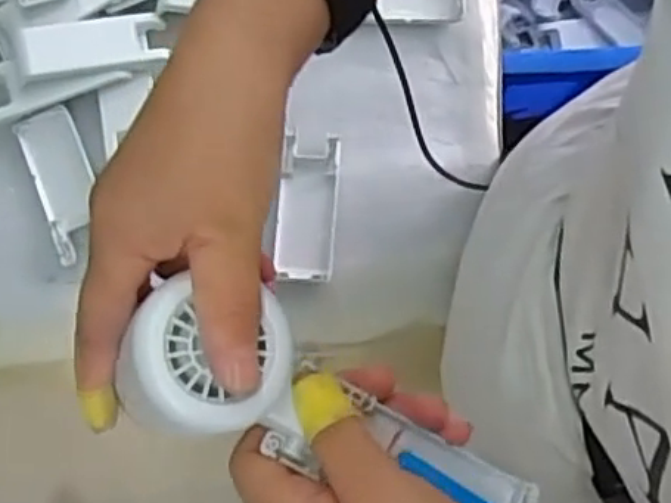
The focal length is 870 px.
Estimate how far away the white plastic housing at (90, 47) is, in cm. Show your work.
Edges: (12, 45), (164, 26)
Real span ~ 10.4 cm
Apparent span = sqrt((164 - 12)**2 + (45 - 26)**2) = 153 px
Depth = focal length * real span / apparent span = 870 * 10.4 / 153 = 59.1 cm
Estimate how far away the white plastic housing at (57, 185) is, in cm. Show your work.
Edges: (25, 119), (76, 263)
Real span ~ 10.3 cm
Apparent span = sqrt((76 - 25)**2 + (263 - 119)**2) = 153 px
Depth = focal length * real span / apparent span = 870 * 10.3 / 153 = 58.6 cm
